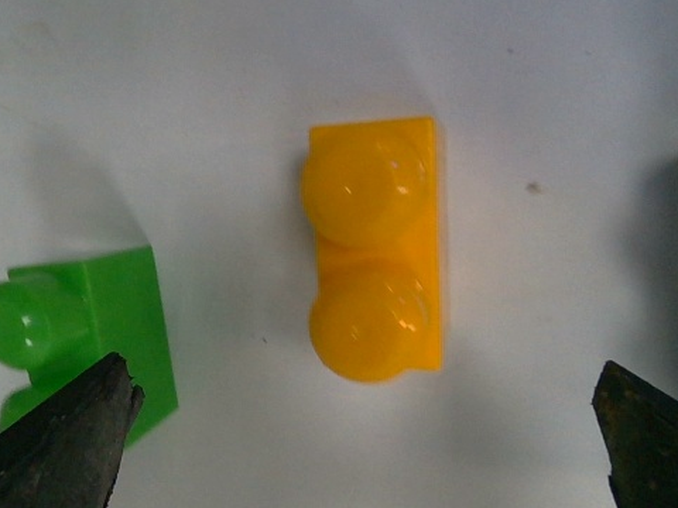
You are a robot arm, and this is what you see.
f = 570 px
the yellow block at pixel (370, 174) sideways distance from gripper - right: 0.2 in
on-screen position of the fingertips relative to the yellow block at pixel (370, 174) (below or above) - below
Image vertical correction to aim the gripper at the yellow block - up
